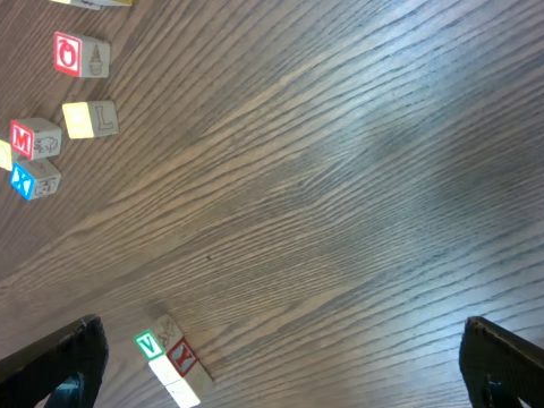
Operator: so is the pale wooden block located at (x=82, y=60) left of the tool tip or what
Write 1 for yes and 0 for no.
Robot: 1
Operator: How much higher or lower than the tool line is the pale wooden block located at (x=82, y=60), as seen by the wrist camera (inches)? Positive means down.
Robot: -2.1
Operator: How much more must the gripper move forward for its fingers to be level with the pale wooden block located at (x=82, y=60) (inches)?
Robot: 9.7
